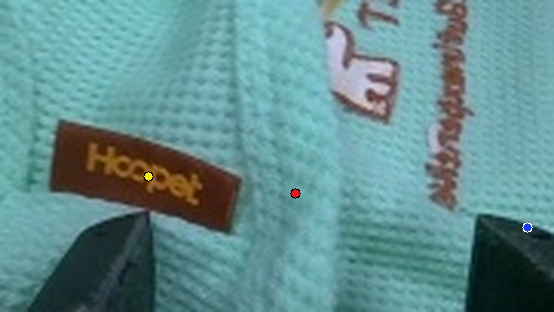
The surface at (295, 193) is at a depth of 92 millimetres.
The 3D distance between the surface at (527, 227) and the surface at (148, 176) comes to 53 millimetres.
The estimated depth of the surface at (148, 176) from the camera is 96 millimetres.
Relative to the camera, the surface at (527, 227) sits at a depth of 88 millimetres.
